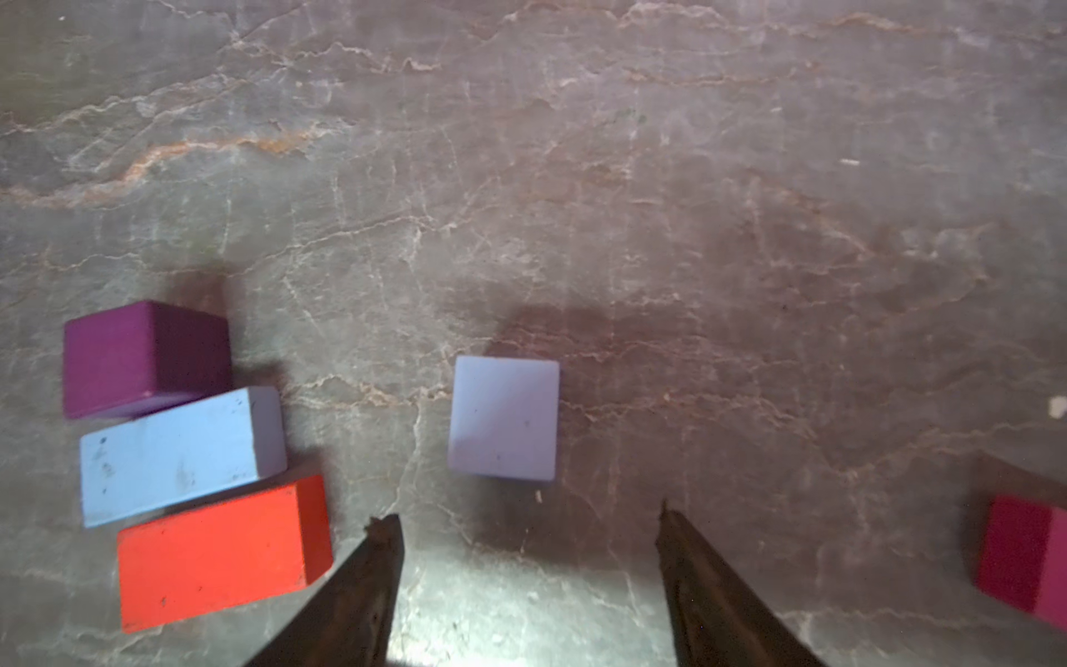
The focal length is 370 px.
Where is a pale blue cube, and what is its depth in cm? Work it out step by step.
Location: (503, 417)
Edges: (451, 415), (558, 421)
Span in pixels = sqrt((558 - 451)^2 + (421 - 415)^2) = 107 px
Actual span: about 3.0 cm
Depth = focal length * actual span / span in pixels = 370 * 3.0 / 107 = 10.4 cm
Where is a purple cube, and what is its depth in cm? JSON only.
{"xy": [145, 357], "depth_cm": 11.4}
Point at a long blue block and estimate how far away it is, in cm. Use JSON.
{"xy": [179, 453], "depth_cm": 12.2}
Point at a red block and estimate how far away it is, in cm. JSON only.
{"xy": [223, 552], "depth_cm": 11.7}
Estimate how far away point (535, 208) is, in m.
0.14
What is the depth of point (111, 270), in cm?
15.2
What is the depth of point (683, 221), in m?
0.14
